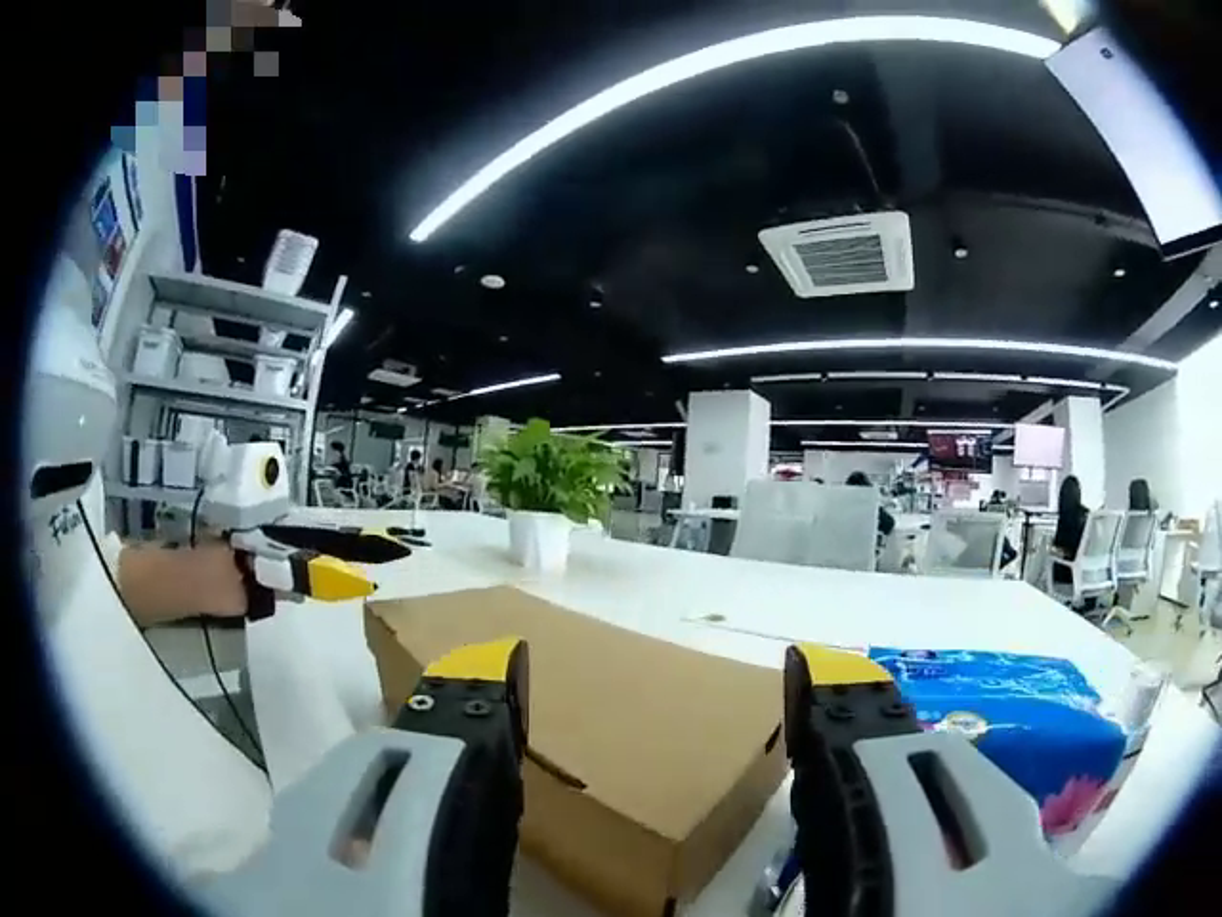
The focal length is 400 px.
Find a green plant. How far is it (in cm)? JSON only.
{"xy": [541, 469], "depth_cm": 83.7}
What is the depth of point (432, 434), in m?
5.384
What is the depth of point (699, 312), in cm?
359.9
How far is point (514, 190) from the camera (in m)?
2.060
